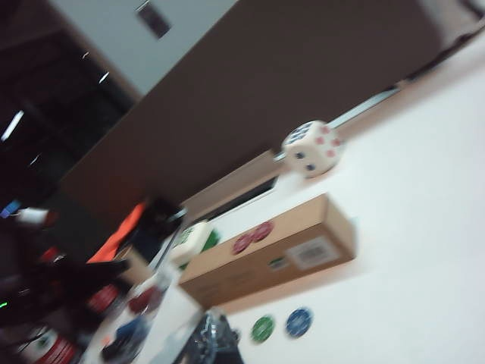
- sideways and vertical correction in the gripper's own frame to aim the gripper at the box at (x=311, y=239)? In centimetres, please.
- Right: 8.4 cm, then down: 20.6 cm
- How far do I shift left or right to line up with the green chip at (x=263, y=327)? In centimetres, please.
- Right: 2.6 cm
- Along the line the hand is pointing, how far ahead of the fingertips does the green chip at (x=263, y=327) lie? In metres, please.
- 0.220 m
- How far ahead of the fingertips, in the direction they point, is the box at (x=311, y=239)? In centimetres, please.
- 26.9 cm
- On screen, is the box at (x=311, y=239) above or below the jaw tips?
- Above
